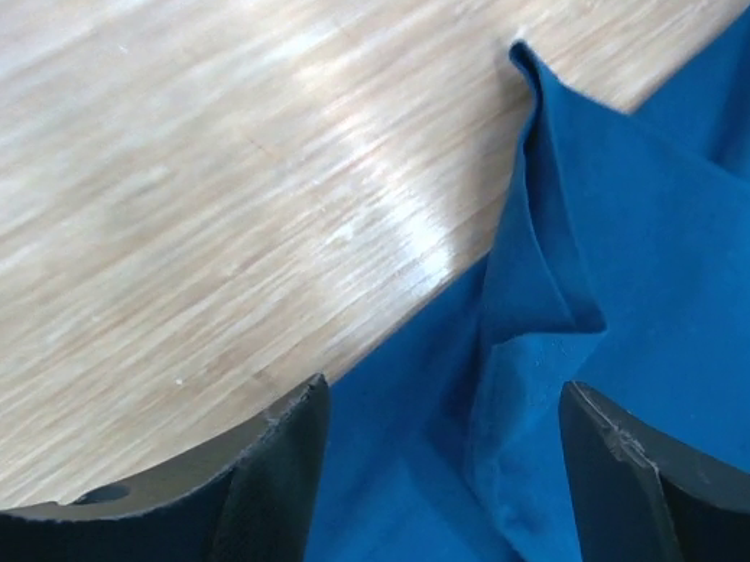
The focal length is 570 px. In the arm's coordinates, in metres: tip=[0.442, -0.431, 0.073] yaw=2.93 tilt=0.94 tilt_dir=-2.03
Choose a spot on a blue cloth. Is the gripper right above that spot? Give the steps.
Blue cloth: at (692, 262)
Spot straight below the gripper: (405, 375)
Error right in the image: about 0.115 m
Error up in the image: about 0.043 m
Image right, in the arm's axes = (cos(yaw), sin(yaw)) = (cos(2.93), sin(2.93)) = (-0.978, 0.210)
Image up, in the arm's axes = (-sin(yaw), cos(yaw)) = (-0.210, -0.978)
Move = error right * image right + error up * image up = 0.115 * (-0.978, 0.210) + 0.043 * (-0.210, -0.978) = (-0.121, -0.018) m
Goal = tip + move = (0.442, -0.431) + (-0.121, -0.018) = (0.321, -0.449) m
Length of the move = sqrt((-0.121)^2 + (-0.018)^2) = 0.122 m
Lined up (within 0.02 m)? 0.122 >= 0.02, so no
